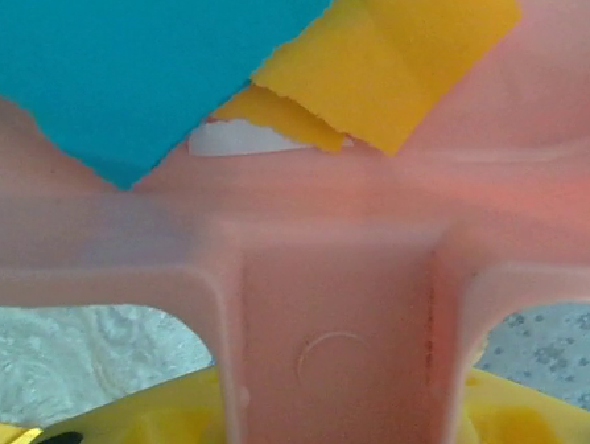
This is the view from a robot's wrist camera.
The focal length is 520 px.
40 mm — is the point at (411, 225) closer than that to the camera? Return a boolean.
false
Estimate the camera's range to the point at (390, 313).
60 mm
What's the range from the camera to the point at (215, 179)?
79 mm
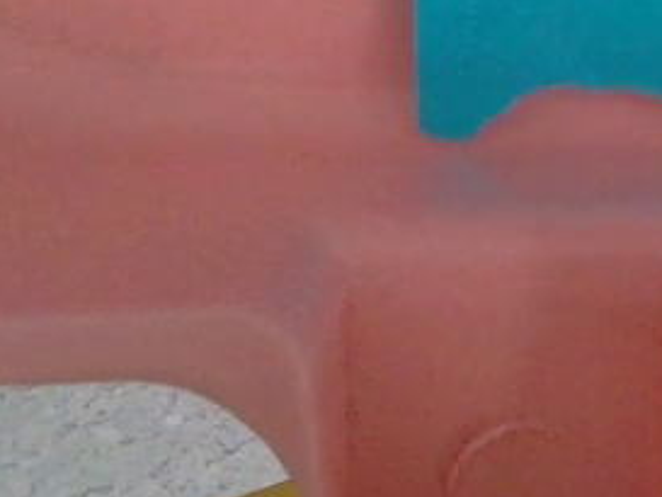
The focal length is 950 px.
41 mm — is the point at (435, 139) closer than that to the camera? Return a boolean.
false
Estimate the camera's range to the point at (658, 103).
70 mm
What's the range from the camera to the point at (224, 459)?
208 mm
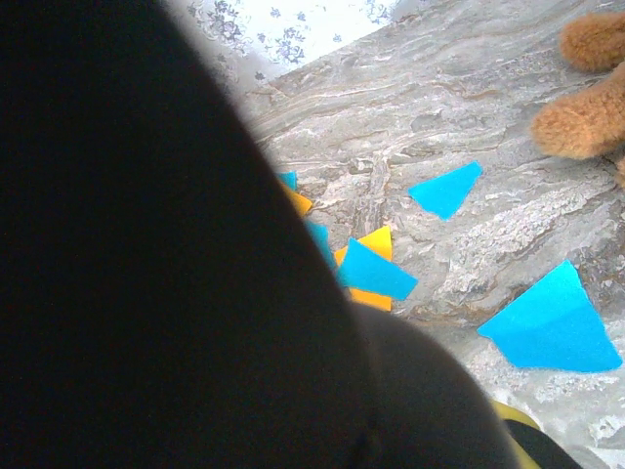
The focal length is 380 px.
600 mm — is the point at (534, 389) closer than that to the camera? Return a boolean.
true
Estimate the camera's range to the point at (600, 296).
255 mm
What's the range from the camera to the point at (546, 207)?
298 mm
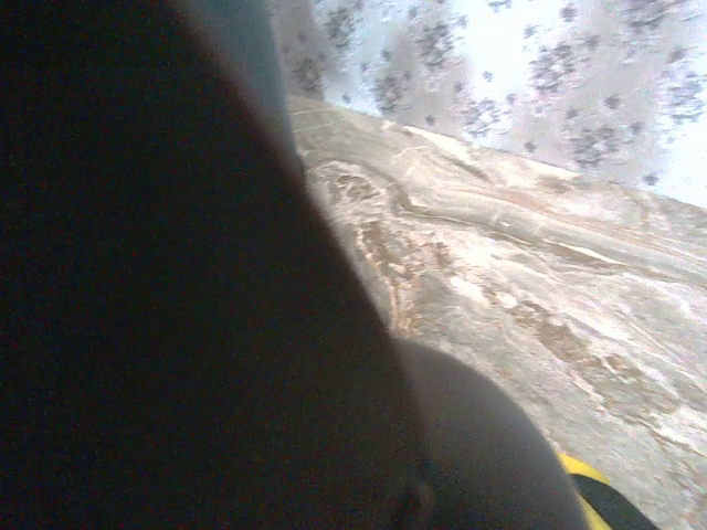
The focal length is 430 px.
200 mm — is the point at (558, 223) closer than that to the camera? Return a boolean.
false
Estimate the camera's range to the point at (555, 286).
352 mm
What's the range from the camera to the point at (386, 156)?
483 mm
